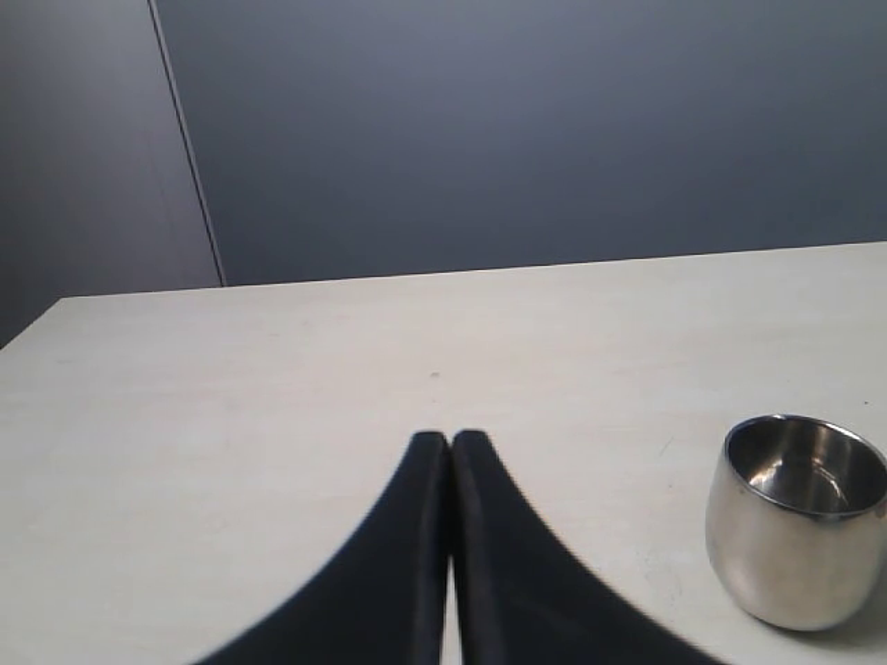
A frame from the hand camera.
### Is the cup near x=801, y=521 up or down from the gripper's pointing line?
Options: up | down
down

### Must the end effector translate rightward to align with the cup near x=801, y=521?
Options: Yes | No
Yes

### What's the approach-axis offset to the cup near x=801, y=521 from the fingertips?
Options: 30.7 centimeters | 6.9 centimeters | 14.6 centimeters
14.6 centimeters

